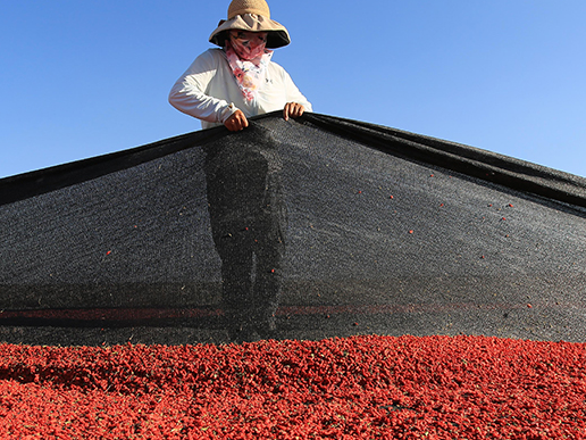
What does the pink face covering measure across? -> about 0.21 meters
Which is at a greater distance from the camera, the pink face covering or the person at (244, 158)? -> the pink face covering
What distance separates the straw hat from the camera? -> about 3.12 meters
